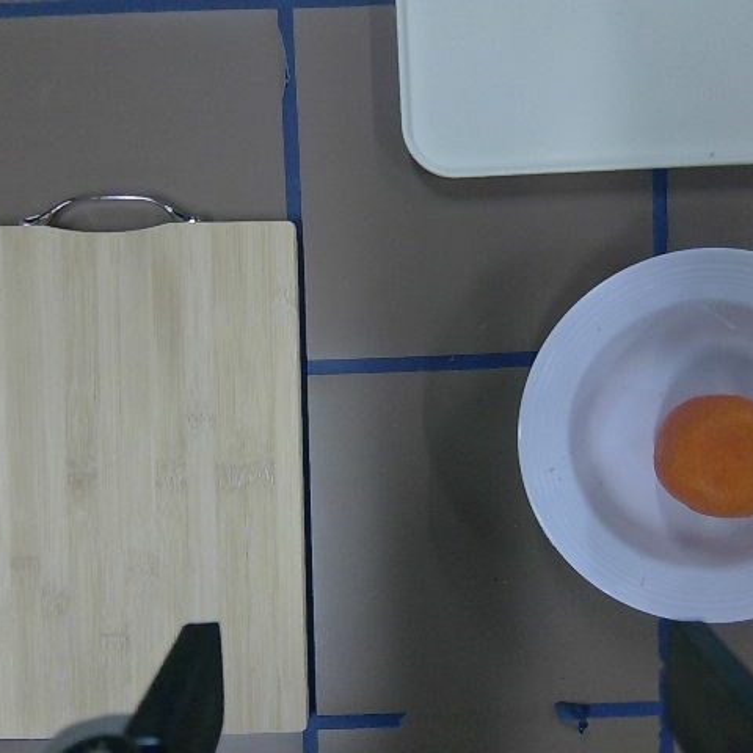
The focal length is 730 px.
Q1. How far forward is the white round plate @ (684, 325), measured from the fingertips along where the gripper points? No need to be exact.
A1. about 0.31m

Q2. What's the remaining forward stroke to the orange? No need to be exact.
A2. about 0.26m

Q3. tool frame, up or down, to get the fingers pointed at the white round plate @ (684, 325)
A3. up

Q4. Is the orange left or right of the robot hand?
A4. right

